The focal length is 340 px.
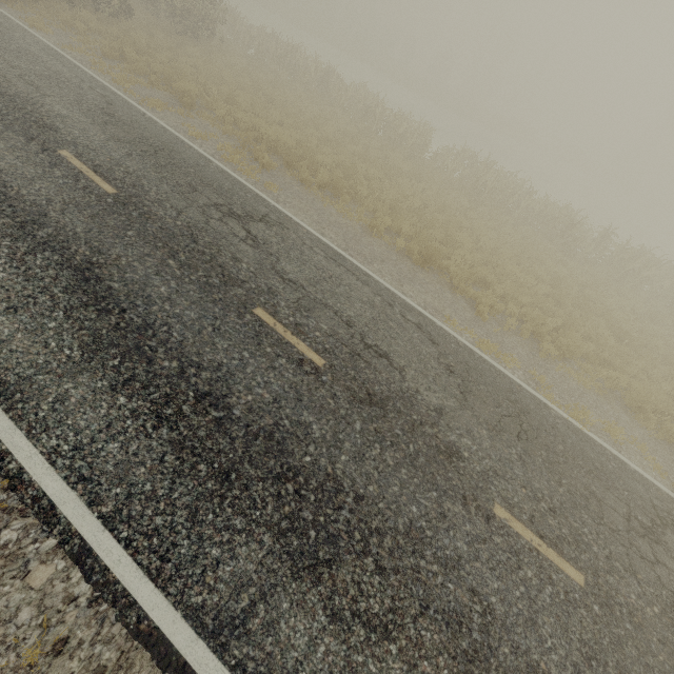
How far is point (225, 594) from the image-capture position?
3445 millimetres

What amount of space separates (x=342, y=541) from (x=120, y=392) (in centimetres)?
341

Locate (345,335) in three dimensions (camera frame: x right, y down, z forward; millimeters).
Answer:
(176, -31, 6621)

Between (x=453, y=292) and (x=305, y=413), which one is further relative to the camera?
(x=453, y=292)

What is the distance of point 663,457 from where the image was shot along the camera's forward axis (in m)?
8.19

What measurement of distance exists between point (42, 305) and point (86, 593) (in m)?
3.77

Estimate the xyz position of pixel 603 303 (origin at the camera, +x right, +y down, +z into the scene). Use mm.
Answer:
(10911, -1356, 13773)

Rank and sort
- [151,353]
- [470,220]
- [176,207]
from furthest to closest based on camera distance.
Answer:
[470,220] > [176,207] > [151,353]

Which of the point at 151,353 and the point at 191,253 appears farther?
the point at 191,253

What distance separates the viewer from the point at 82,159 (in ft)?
24.3

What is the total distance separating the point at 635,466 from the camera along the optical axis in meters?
7.31

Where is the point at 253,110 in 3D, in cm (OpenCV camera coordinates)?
(-351, -952, 1413)

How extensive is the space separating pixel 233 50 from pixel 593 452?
26.1 meters

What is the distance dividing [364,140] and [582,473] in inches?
648

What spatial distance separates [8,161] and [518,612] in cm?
1129

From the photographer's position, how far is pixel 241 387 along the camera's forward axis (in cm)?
503

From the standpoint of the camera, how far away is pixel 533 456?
6.24m

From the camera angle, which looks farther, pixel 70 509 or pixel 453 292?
pixel 453 292

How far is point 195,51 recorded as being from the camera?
16.5 meters

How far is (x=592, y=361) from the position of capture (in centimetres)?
988

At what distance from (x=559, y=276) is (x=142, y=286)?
1486cm

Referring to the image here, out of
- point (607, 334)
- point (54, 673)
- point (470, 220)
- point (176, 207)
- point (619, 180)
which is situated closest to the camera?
point (54, 673)

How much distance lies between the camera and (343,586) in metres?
3.82
